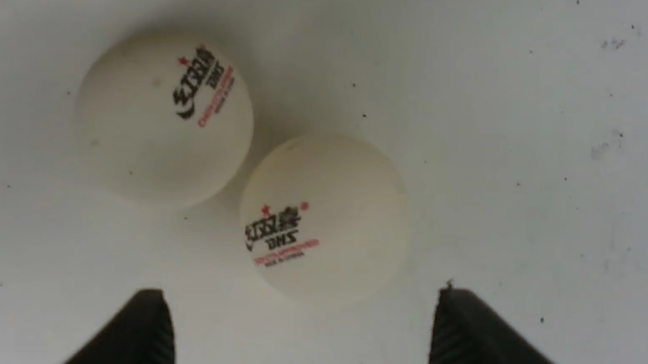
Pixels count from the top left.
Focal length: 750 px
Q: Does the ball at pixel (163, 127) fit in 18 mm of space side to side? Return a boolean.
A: false
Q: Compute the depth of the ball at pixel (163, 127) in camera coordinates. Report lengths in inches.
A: 5.9
